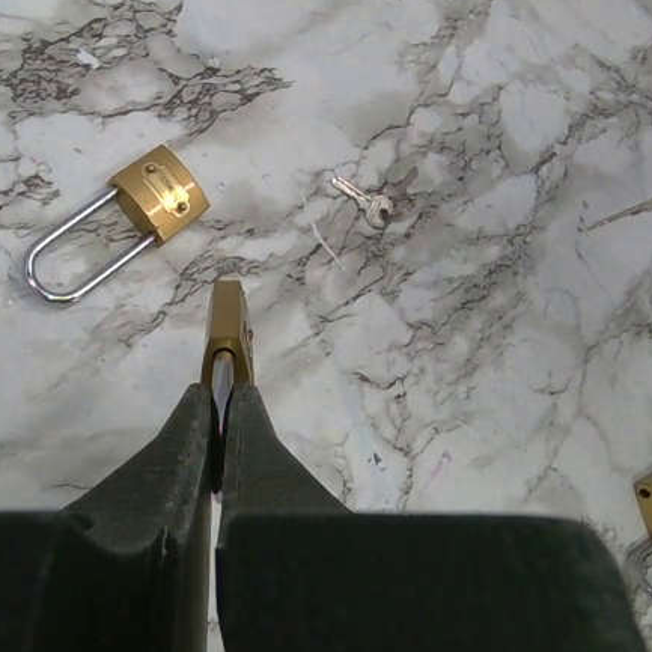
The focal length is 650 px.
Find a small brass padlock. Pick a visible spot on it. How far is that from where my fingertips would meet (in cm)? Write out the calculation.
Where the fingertips would meet: pixel (224, 399), depth: about 14.9 cm
Small brass padlock: pixel (154, 188), depth: about 23.4 cm
Ahead = object depth - fingertip depth = 23.4 - 14.9 = 8.5 cm
Right of the fingertips: about -2.9 cm
Down from the fingertips: about -6.4 cm
Distance = sqrt(ahead^2 + right^2 + down^2) = sqrt(8.5^2 + (-2.9)^2 + (-6.4)^2) = 11.0 cm
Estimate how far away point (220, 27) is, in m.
0.282
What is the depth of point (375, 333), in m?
0.286
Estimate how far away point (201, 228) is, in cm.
25.5
